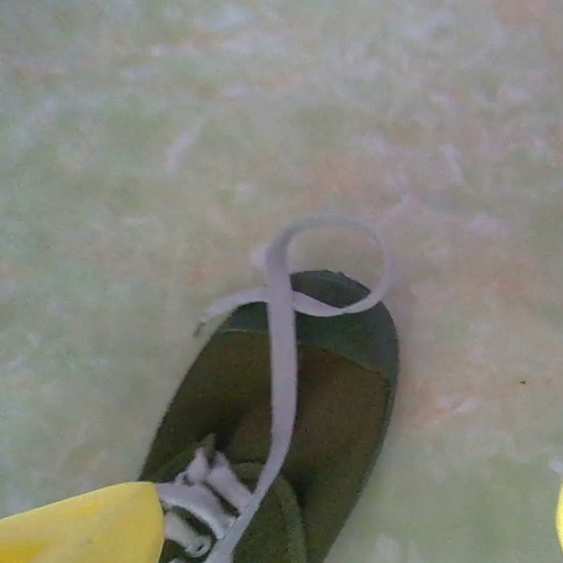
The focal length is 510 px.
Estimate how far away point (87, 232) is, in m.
0.32
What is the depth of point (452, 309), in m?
0.26
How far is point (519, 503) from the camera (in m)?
0.23
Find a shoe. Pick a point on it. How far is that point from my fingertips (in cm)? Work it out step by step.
Where the fingertips would meet: pixel (359, 502), depth ≈ 9.3 cm
Shoe: pixel (270, 435), depth ≈ 21.3 cm
Forward = object depth - fingertip depth = 21.3 - 9.3 = 12.0 cm
Right of the fingertips ≈ -3.5 cm
Down from the fingertips ≈ 1.9 cm
Total distance = √(forward² + right² + down²) = √(12.0² + (-3.5)² + 1.9²) = 12.6 cm
